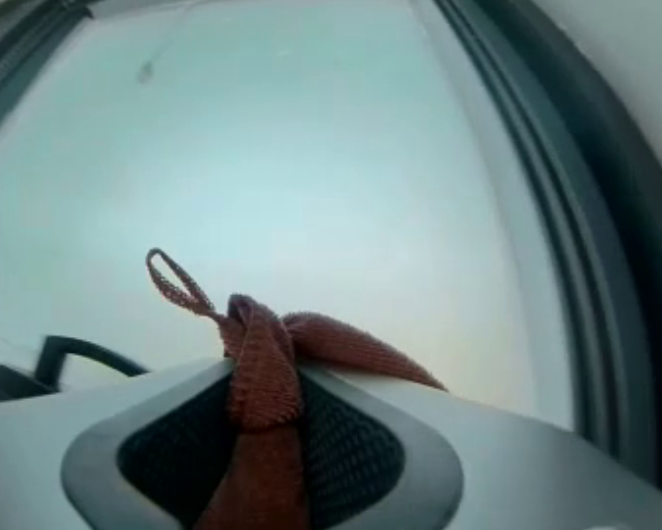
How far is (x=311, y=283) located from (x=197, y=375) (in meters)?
0.163

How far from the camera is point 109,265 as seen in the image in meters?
0.236

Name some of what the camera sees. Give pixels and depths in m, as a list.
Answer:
- cloth (256, 430): 0.088 m

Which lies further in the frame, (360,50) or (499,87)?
(360,50)

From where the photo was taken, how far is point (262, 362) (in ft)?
0.300

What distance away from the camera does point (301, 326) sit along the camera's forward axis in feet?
0.330

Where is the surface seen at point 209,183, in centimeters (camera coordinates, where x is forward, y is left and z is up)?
(27.4, 12.2, 8.1)

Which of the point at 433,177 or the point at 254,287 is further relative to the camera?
the point at 433,177

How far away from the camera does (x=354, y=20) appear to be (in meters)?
0.399

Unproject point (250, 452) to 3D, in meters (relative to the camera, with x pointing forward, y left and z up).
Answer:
(0.089, 0.024, -0.062)

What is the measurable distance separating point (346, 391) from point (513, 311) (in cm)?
21.8

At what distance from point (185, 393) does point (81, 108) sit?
49.7 cm

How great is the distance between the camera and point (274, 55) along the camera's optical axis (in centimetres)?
35.6

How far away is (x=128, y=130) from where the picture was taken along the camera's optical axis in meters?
0.298

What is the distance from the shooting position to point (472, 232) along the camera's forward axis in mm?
269

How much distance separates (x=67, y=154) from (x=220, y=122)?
0.226 m

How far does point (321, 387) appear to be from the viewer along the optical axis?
0.282ft

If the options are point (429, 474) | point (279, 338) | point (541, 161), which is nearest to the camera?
point (429, 474)
